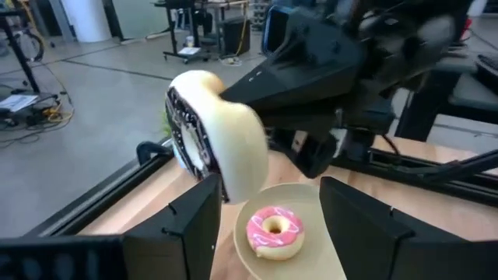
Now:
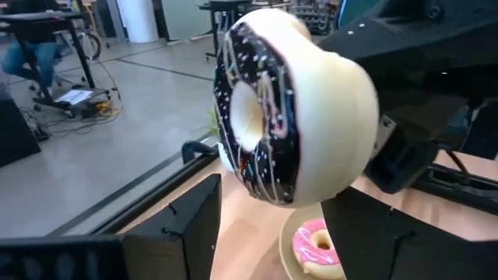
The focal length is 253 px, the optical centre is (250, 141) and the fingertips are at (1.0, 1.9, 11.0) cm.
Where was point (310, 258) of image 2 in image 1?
[262, 243]
